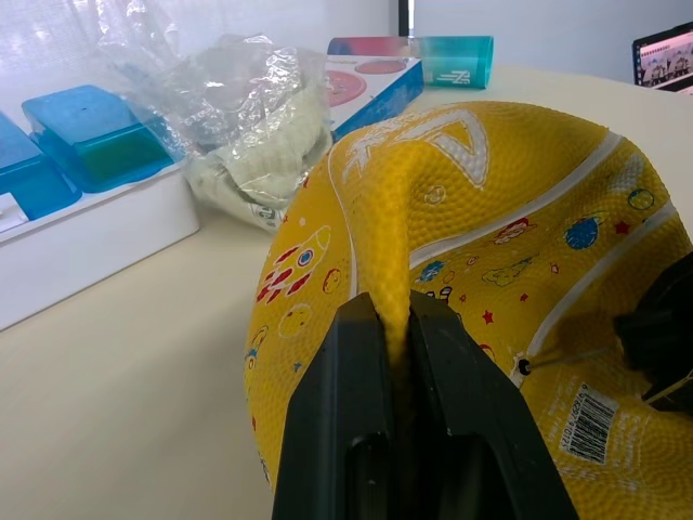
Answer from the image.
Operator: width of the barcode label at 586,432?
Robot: The true width of the barcode label at 586,432 is 0.6in.
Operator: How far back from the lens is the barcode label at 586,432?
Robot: Relative to the camera, the barcode label at 586,432 sits at a depth of 6.3in.
